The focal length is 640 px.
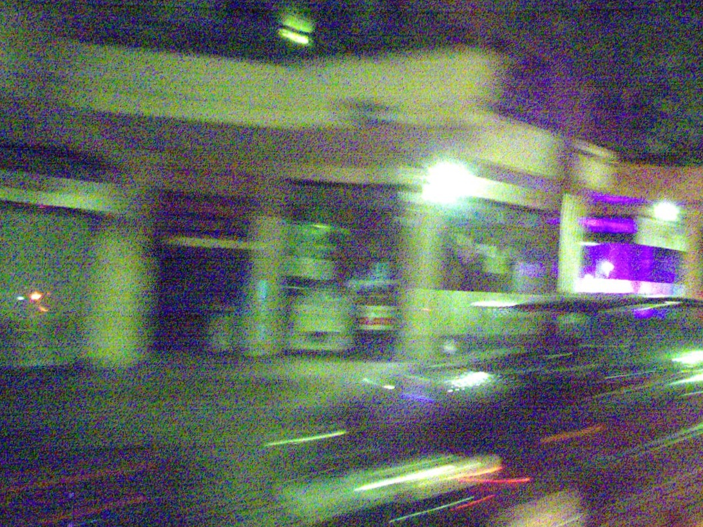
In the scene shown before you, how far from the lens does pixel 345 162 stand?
8676mm

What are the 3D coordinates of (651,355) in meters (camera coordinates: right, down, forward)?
(2.38, 0.71, 4.84)

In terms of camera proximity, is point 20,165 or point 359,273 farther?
point 359,273

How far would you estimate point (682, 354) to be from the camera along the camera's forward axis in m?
4.10

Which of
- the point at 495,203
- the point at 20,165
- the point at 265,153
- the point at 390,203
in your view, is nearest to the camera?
the point at 20,165

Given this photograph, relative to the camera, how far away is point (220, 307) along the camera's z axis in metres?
16.6

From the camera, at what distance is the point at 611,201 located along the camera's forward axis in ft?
40.4

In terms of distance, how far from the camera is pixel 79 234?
7660 millimetres

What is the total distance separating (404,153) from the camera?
781 cm

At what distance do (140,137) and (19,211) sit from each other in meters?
1.58

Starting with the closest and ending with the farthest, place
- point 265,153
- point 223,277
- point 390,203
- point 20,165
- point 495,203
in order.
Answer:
point 20,165 → point 265,153 → point 390,203 → point 495,203 → point 223,277

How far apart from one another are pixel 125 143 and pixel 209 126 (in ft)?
6.00

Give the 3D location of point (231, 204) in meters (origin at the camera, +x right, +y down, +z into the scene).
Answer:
(-2.09, -1.01, 11.70)

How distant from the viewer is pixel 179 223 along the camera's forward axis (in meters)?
11.5

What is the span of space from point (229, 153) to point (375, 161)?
1.92 meters

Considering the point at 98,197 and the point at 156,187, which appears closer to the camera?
the point at 98,197

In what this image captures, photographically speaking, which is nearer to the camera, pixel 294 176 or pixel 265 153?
pixel 265 153

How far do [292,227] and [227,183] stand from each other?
235 centimetres

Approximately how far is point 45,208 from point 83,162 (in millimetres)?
624

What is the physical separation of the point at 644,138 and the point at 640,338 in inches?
279

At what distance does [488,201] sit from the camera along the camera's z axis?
430 inches

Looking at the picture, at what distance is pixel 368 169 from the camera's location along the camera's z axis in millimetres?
10070

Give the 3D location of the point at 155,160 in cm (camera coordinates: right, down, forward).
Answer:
(-281, -144, 977)
